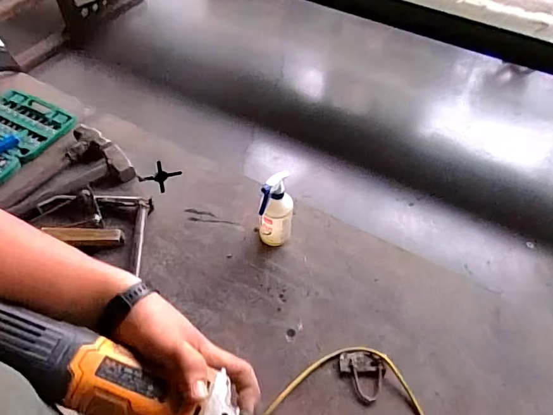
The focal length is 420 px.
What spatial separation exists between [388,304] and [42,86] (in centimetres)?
126.5

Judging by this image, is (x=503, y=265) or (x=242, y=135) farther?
(x=242, y=135)

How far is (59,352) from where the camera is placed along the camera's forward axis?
340mm

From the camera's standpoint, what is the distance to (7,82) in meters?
1.344

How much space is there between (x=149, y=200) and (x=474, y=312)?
0.779 m

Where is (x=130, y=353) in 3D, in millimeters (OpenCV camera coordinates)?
(-126, 127, 362)

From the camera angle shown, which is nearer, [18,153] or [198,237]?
[198,237]

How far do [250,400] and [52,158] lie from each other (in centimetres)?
98.7

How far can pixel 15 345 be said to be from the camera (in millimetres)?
333

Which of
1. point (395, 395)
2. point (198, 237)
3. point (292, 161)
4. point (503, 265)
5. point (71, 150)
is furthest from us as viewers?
point (292, 161)

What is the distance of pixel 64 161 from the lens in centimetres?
111.3

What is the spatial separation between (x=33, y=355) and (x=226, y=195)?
2.425 ft

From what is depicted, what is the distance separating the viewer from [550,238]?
174.8 cm

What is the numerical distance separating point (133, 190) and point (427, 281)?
0.743 metres

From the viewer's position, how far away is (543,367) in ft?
2.722

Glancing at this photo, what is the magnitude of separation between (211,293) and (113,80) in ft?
6.539

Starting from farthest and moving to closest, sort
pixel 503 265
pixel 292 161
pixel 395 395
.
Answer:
1. pixel 292 161
2. pixel 503 265
3. pixel 395 395

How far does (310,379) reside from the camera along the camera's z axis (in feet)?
2.638

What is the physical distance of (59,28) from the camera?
2.360 metres

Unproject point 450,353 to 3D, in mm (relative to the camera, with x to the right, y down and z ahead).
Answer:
(351, 295, 843)

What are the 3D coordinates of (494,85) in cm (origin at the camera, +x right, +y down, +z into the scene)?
(131.9, -73.7, 253.6)

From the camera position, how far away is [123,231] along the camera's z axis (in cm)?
98.1

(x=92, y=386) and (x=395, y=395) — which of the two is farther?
(x=395, y=395)
